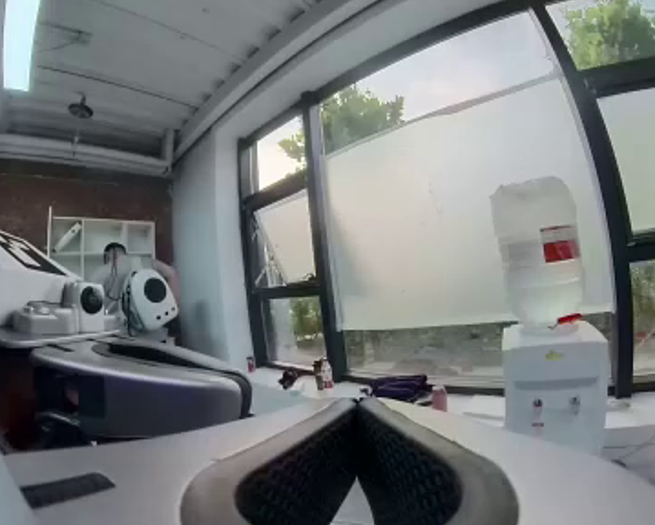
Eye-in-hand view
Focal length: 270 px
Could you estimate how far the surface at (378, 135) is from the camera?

Its depth is about 1.73 m.

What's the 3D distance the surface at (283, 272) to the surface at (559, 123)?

That's roughly 2.20 m.

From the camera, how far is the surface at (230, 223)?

2.52 m or so.

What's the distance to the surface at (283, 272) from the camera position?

I'd say 2.38 m.

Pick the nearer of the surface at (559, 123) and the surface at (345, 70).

The surface at (559, 123) is in front.

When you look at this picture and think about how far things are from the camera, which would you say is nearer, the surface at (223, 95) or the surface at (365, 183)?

Going with the surface at (365, 183).

